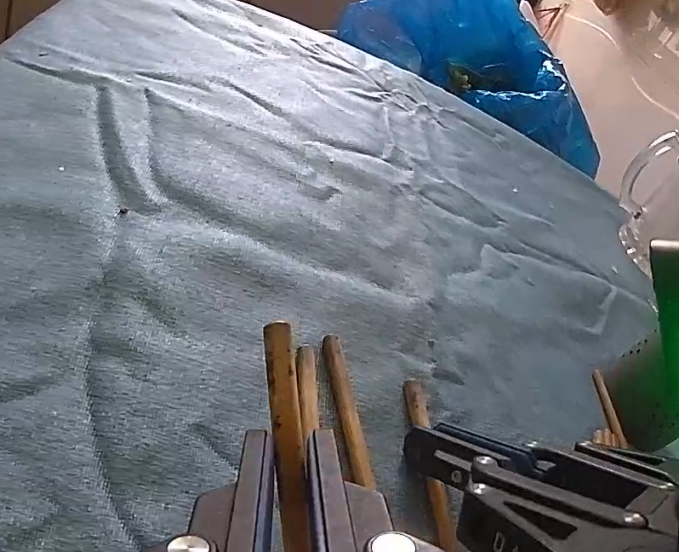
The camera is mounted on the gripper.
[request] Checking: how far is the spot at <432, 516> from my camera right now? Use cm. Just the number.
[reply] 20.7
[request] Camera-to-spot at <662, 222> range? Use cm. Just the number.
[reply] 48.9
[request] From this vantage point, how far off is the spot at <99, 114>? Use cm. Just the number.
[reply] 27.2
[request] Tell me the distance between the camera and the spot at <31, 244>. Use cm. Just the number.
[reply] 19.9
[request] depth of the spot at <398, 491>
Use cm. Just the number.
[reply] 20.9
